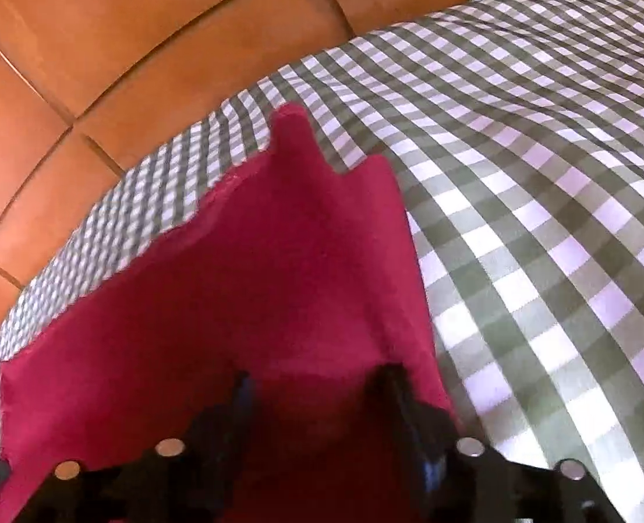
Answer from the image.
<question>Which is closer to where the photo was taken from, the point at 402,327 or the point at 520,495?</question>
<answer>the point at 520,495</answer>
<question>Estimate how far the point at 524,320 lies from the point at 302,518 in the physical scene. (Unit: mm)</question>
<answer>104 mm</answer>
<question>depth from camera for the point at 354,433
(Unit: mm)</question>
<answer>108 mm</answer>
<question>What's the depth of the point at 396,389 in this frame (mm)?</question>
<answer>97 mm</answer>
